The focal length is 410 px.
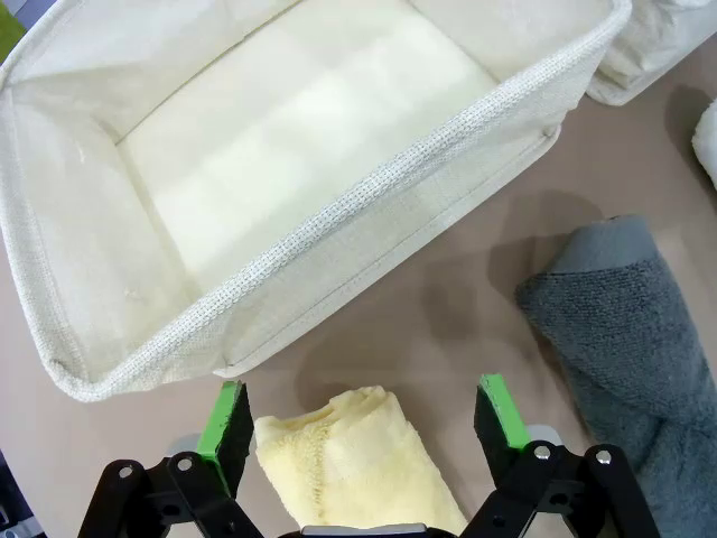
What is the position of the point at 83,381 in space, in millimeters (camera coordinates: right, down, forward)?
(-99, 38, 120)

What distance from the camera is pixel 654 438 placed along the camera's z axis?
0.146 meters

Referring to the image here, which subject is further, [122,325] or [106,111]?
[106,111]

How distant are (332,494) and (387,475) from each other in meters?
0.026

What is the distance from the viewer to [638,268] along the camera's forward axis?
0.487 ft

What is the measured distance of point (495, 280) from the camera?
22.9 cm

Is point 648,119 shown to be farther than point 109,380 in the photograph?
Yes

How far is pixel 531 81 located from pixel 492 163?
92 millimetres

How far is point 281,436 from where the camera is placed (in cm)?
18.1

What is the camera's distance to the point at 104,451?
0.824ft

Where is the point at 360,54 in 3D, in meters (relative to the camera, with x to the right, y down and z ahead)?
(0.002, -0.152, 0.252)

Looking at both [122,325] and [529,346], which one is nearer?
[122,325]

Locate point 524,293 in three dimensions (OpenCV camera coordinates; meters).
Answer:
(0.082, 0.009, 0.189)

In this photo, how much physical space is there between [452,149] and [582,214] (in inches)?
6.12

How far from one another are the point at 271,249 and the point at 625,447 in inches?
7.40

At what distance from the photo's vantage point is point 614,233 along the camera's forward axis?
15.2 centimetres

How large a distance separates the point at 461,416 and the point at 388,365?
5.3 cm

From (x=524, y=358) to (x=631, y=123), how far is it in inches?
7.09

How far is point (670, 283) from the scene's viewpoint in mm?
154

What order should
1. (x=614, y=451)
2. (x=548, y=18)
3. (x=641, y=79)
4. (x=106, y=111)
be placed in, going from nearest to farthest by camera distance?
1. (x=614, y=451)
2. (x=548, y=18)
3. (x=641, y=79)
4. (x=106, y=111)

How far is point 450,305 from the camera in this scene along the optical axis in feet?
0.760

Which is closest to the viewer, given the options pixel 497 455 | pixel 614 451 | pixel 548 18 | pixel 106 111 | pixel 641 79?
pixel 614 451

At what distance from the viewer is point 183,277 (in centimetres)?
24.8
